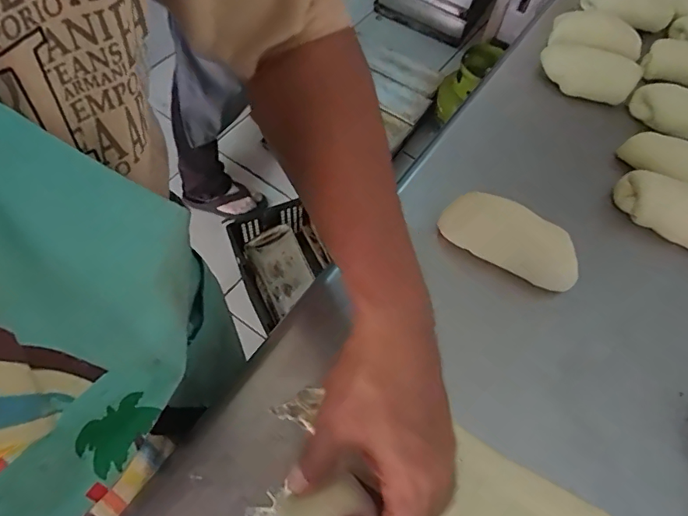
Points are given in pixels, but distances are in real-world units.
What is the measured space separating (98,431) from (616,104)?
61.0 centimetres

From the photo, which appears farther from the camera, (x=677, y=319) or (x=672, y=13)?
(x=672, y=13)

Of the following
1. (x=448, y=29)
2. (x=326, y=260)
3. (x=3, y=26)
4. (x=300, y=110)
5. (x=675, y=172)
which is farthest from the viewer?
(x=448, y=29)

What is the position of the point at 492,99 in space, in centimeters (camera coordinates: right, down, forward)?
(20.7, -22.1, 67.5)

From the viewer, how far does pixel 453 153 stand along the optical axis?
2.477 feet

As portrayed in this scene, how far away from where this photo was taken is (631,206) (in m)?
0.485

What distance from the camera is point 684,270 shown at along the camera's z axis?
46.7 centimetres

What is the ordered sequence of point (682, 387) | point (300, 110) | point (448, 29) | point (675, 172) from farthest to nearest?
point (448, 29), point (675, 172), point (682, 387), point (300, 110)

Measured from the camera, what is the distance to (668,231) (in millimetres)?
481

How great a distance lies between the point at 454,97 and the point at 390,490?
1568 mm

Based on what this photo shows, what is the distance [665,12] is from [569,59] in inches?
8.94

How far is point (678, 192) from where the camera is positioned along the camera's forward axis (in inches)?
18.77

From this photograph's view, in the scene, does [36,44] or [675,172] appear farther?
[675,172]

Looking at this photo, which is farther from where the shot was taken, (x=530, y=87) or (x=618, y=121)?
(x=530, y=87)

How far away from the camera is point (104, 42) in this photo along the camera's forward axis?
0.187 metres

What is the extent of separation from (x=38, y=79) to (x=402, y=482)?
0.790 ft

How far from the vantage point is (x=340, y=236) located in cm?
29.0

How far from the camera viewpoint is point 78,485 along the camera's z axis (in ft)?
0.823

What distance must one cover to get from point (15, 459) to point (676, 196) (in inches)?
22.34

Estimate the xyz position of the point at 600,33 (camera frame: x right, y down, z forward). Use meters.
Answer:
(0.316, -0.277, 0.590)

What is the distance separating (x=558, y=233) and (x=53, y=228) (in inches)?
14.73

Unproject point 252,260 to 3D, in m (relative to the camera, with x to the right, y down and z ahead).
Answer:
(-0.255, 0.008, 1.377)

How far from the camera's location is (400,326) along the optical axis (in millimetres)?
270
